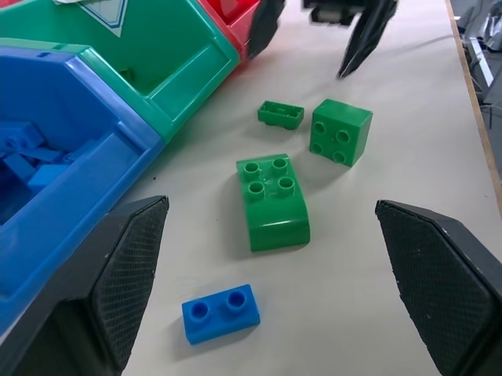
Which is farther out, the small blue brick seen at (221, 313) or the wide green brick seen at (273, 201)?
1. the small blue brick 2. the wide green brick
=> 2
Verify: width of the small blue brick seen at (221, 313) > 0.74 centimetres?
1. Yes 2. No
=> 1
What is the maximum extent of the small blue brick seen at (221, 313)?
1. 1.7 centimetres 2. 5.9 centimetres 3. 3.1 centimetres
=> 3
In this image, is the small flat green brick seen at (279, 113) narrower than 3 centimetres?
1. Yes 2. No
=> 1
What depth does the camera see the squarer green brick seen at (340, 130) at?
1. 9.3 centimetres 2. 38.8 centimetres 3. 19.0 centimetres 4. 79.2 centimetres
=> 3
